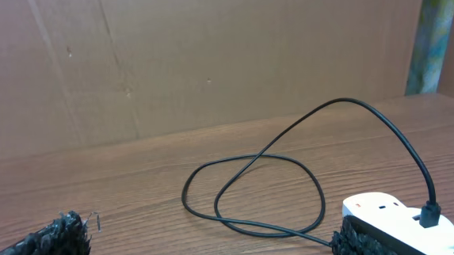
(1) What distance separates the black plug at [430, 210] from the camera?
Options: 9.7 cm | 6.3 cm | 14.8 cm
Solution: 14.8 cm
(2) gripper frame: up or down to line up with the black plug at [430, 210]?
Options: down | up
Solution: down
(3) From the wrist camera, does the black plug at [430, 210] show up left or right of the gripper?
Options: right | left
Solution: right
